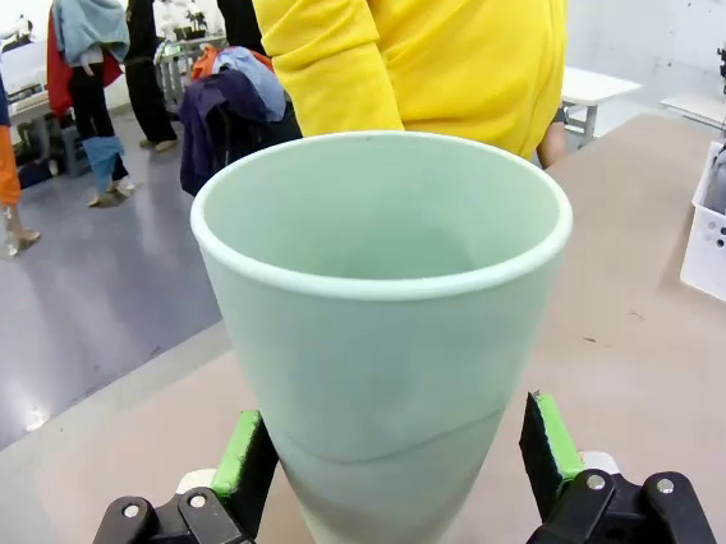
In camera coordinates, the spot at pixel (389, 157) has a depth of 0.122 m.
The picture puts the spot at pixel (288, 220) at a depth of 0.119 m.
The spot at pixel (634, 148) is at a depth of 0.642 m.
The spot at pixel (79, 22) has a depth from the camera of 2.071 m.
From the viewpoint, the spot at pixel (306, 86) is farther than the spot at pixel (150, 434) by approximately 0.179 m.
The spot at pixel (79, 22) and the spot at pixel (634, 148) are 2.836 m apart.
